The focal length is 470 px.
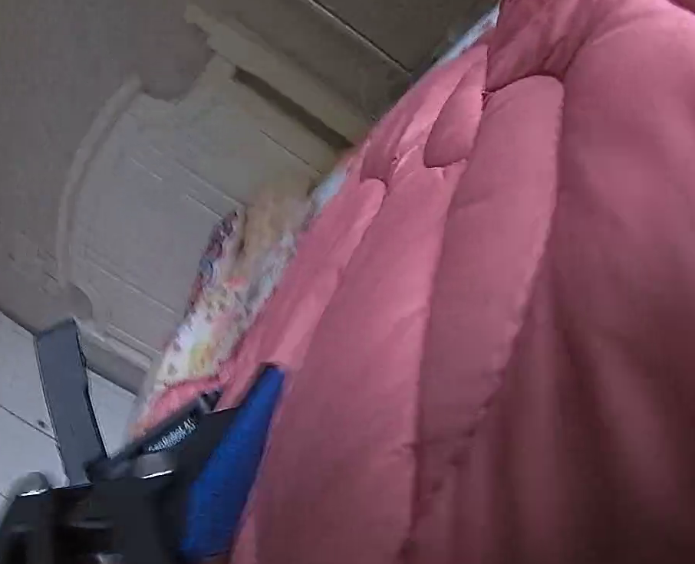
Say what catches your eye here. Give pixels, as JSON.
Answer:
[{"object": "coat", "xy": [674, 316]}]

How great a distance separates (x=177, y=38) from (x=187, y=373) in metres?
0.895

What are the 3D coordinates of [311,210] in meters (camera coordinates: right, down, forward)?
(-0.040, -0.077, 0.514)

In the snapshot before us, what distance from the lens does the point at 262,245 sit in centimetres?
110.4

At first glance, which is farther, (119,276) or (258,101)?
(119,276)

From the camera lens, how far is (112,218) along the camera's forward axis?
145.1 cm

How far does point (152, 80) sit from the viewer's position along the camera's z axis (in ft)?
3.768

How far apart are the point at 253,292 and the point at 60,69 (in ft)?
3.796

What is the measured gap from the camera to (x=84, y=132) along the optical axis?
1.278 m

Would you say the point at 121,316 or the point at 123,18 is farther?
the point at 121,316

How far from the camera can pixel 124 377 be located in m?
2.193

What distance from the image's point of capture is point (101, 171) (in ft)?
4.355

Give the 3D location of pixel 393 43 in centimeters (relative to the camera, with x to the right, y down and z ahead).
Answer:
(9.1, -56.5, 102.0)

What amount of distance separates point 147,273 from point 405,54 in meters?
1.153

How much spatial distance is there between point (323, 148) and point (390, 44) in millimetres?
323

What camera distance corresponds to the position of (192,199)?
4.480 ft

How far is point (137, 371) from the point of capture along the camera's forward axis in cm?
213.0

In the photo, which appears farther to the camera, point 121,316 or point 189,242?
point 121,316
